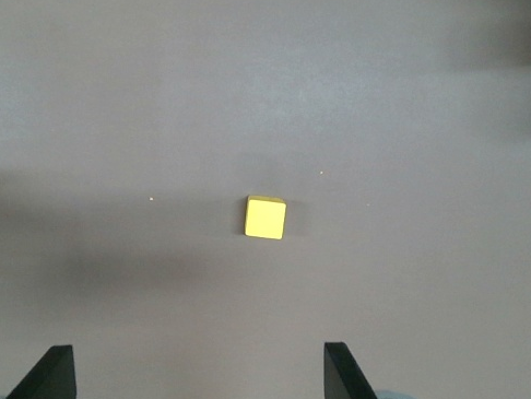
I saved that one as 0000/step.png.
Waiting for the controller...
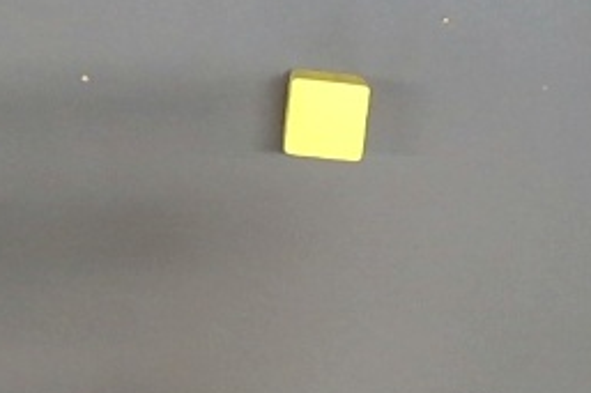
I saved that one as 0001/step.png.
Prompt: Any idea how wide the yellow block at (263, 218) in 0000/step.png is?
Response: 0.056 m

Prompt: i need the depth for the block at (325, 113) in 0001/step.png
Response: 0.564 m

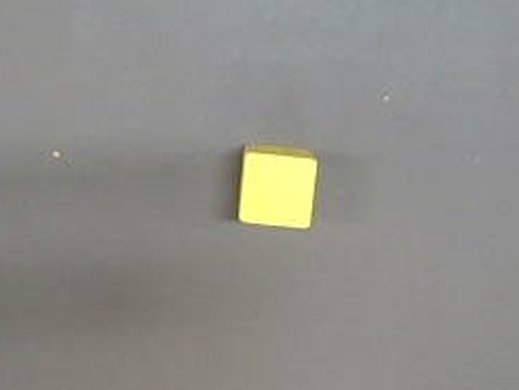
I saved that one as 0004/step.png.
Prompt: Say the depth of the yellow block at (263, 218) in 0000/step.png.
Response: 0.569 m

